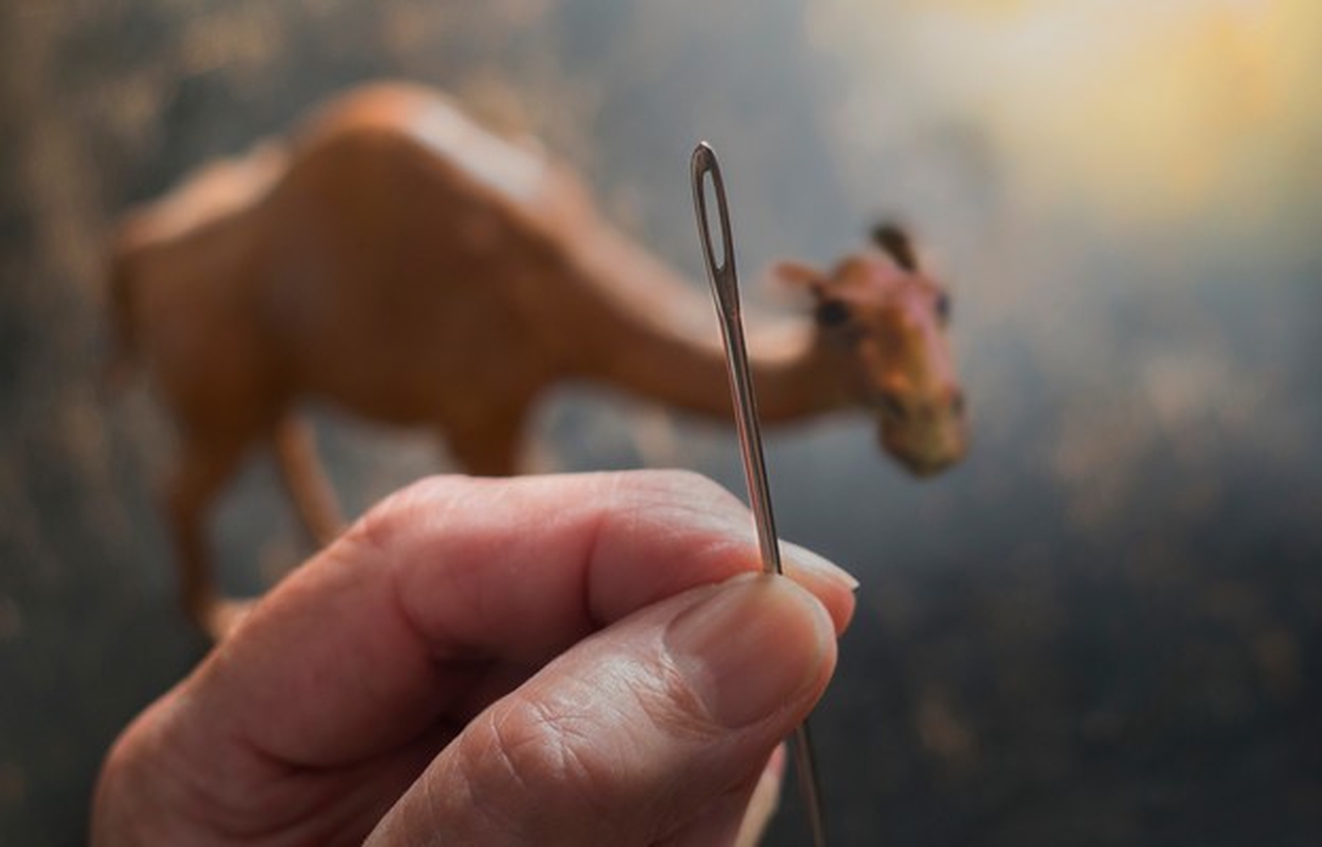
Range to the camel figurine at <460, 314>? 30.9 centimetres.
